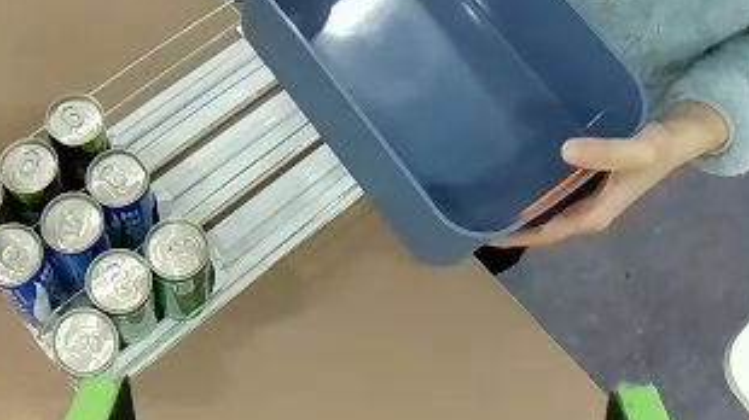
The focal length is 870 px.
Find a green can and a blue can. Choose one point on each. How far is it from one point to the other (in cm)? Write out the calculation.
Green can: pixel (180, 261), depth ≈ 66.7 cm
Blue can: pixel (73, 230), depth ≈ 66.3 cm
Offset across the image ≈ 8.9 cm
Depth offset = 66.7 - 66.3 = 0.4 cm
Straight-line distance = sqrt(offset across the image^2 + depth offset^2) = sqrt(8.9^2 + 0.4^2) = 8.9 cm
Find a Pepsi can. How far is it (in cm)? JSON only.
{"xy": [13, 259], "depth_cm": 64.5}
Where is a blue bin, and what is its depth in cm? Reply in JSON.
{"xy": [421, 42], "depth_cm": 71.2}
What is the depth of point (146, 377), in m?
0.760
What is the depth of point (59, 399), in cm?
73.9
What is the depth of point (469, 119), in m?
0.693
